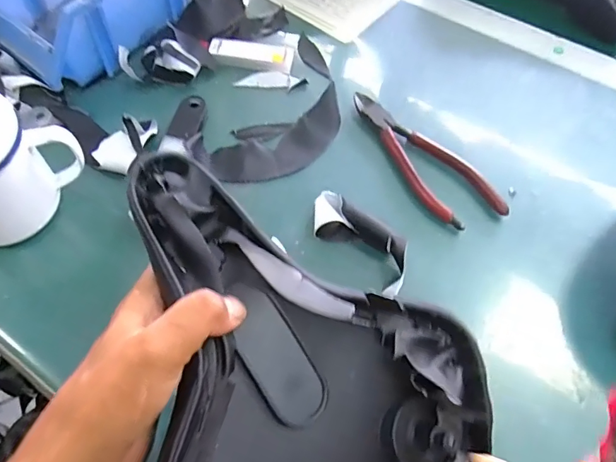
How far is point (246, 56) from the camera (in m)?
0.440
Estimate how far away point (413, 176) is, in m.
0.387
